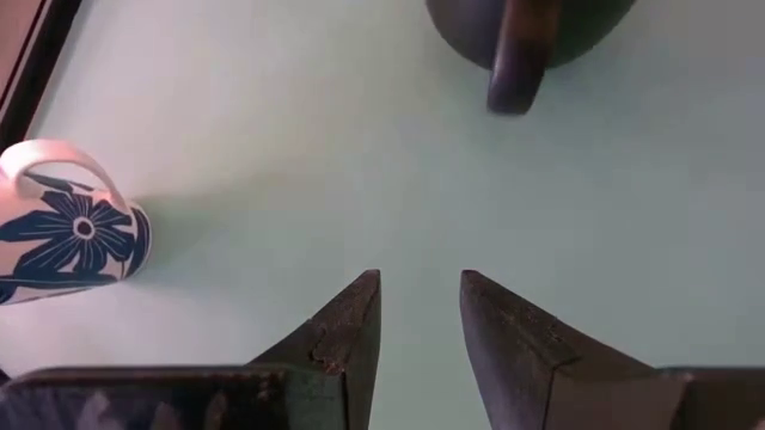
With respect to the picture, does the handle near column 32, row 153 head down or up to reach the blue floral mug near column 75, row 232?
1) up
2) down
2
Which sideways direction should the gripper take to stay clear of the blue floral mug near column 75, row 232?
1) left
2) right
2
what side of the gripper is the handle near column 32, row 153 on, horizontally speaking, in this image?
1) left
2) right
1
